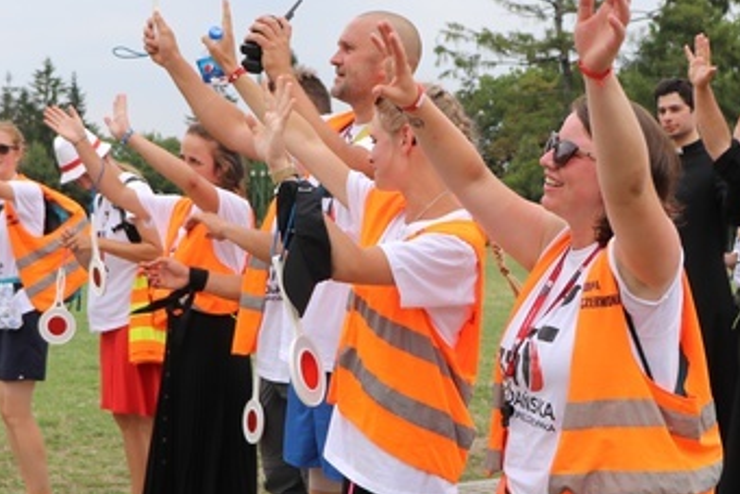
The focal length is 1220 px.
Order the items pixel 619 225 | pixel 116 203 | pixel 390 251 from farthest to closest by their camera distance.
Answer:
pixel 116 203 → pixel 390 251 → pixel 619 225

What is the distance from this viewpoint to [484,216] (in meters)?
3.39

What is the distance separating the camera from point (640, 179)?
8.41ft

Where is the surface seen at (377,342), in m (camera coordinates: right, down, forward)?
(0.02, 0.28, 3.62)

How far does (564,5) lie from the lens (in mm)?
43086

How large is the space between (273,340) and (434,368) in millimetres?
1747

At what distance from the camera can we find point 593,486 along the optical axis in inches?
110

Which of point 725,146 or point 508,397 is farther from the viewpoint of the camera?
point 725,146

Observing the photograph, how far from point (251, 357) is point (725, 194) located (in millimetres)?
2804

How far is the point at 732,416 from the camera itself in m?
7.02

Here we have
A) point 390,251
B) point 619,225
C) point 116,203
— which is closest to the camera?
point 619,225

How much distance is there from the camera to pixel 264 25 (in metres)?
4.35

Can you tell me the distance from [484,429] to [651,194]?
293 inches

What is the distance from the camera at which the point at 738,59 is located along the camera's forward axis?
43.5 meters

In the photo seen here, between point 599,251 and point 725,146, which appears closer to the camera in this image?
point 599,251

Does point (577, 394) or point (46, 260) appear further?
point (46, 260)

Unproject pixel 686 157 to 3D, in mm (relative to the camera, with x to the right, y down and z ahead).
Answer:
(1715, -475, 6836)

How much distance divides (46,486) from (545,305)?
5.13 metres

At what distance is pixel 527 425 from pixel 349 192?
1.33 metres

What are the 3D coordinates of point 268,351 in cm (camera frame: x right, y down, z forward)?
(-44, 45, 526)

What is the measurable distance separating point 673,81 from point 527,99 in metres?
34.8

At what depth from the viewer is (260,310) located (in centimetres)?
537

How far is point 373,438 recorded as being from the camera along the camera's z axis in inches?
139
